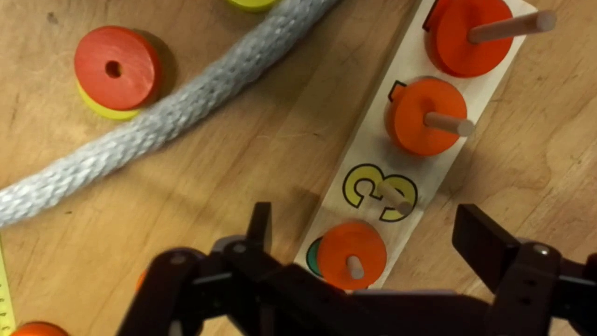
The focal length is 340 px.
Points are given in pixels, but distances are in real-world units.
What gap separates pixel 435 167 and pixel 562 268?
0.077 metres

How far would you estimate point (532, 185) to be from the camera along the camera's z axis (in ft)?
0.648

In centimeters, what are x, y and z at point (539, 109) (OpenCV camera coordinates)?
(13.0, -3.3, 18.6)

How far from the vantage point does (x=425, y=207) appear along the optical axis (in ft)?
0.608

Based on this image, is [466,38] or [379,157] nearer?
[466,38]

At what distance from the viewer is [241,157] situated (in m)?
0.186

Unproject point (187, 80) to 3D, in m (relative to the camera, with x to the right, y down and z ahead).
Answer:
(-0.057, -0.046, 0.174)

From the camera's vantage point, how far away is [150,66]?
153 millimetres

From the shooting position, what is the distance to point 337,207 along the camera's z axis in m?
0.184

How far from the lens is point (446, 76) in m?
0.166

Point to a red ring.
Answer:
[93, 60]

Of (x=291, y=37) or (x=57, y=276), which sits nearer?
(x=291, y=37)

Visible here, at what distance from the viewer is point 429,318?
0.086 metres

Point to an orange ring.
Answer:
(337, 247)

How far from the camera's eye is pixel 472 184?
196 mm

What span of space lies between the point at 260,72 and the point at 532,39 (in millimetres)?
141

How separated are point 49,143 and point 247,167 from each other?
0.343 feet

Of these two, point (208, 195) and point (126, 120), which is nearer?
point (126, 120)

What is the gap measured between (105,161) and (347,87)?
0.413ft
